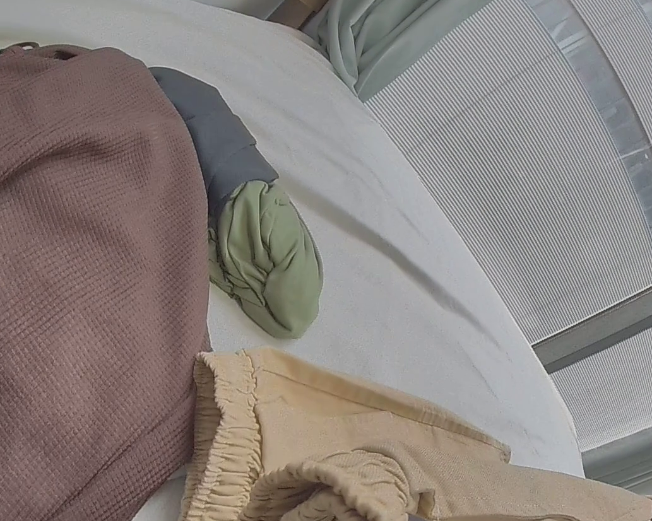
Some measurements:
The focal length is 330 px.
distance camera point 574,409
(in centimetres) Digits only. 119.2
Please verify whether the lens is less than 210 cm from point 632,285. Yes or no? yes
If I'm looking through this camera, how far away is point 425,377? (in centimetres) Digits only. 37.3
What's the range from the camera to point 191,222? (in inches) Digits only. 8.1
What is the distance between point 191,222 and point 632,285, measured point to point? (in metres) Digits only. 1.583
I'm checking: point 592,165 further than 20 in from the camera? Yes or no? yes
